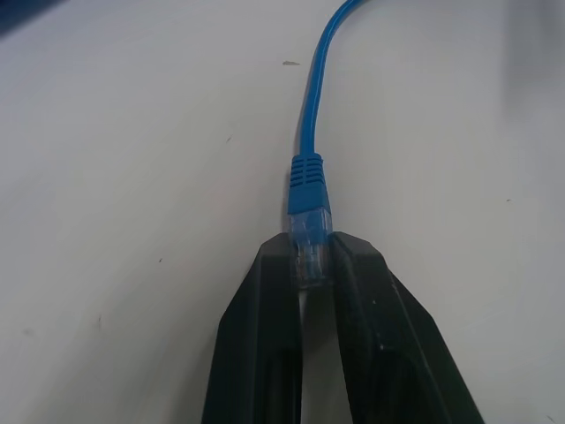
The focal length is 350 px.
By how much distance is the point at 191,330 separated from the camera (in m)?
0.090

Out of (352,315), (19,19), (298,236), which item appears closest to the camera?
(352,315)

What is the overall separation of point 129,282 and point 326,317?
2.15 inches

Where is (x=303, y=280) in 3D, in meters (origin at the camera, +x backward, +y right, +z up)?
(-0.090, 0.005, -0.017)

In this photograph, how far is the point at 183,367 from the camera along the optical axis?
85mm

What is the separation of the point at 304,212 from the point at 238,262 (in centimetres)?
2.3

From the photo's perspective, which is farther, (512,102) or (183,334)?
(512,102)

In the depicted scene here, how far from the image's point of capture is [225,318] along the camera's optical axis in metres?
0.068

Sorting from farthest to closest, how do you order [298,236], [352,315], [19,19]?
[19,19] → [298,236] → [352,315]

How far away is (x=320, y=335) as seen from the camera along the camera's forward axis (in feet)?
0.298

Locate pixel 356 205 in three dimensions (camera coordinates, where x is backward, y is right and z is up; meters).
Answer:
(-0.111, 0.023, 0.003)

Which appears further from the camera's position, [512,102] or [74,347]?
[512,102]

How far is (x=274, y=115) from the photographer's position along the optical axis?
0.126 metres

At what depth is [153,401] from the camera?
0.082 meters

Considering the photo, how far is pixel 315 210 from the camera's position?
0.317 ft

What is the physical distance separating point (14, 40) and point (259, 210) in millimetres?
123

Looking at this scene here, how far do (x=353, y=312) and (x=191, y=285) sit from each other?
0.048 meters

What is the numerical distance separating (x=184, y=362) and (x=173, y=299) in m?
0.017

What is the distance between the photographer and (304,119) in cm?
12.3

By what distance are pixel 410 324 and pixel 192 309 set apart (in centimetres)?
5.6

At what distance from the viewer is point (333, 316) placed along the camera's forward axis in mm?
94

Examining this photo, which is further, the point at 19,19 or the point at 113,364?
the point at 19,19

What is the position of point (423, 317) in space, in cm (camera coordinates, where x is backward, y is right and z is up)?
(-6.6, 2.7, -2.0)
